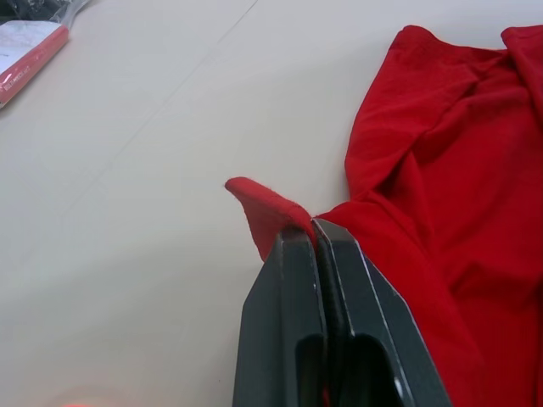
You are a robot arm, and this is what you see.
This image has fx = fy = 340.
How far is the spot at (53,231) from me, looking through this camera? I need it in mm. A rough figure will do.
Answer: ~206mm
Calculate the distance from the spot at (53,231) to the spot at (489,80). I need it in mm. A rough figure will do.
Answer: ~322mm
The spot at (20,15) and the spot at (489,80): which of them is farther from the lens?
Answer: The spot at (20,15)
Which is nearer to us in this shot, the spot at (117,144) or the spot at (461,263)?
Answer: The spot at (461,263)
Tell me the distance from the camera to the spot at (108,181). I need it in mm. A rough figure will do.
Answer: ~234mm
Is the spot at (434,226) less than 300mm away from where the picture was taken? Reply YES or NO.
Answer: YES
